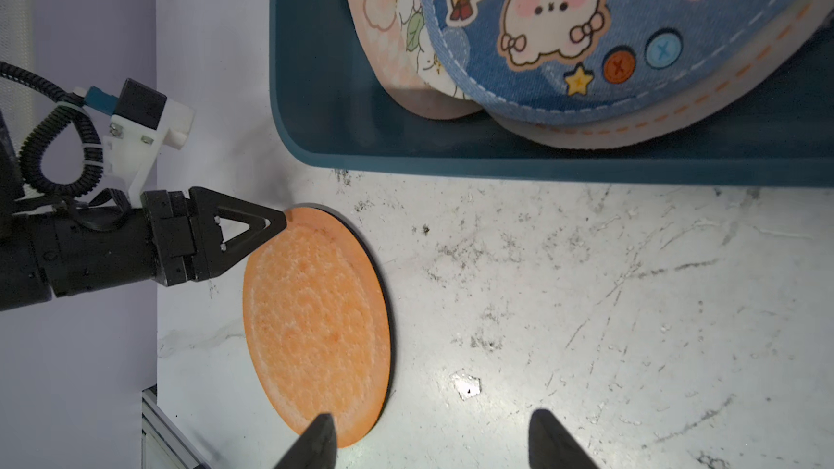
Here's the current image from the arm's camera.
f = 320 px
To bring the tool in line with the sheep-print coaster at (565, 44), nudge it right.
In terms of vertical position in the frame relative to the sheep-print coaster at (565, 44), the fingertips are further down.
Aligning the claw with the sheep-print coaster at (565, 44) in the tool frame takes 0.06 m to the right and 0.10 m up.
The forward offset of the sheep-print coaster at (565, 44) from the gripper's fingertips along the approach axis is 0.12 m.
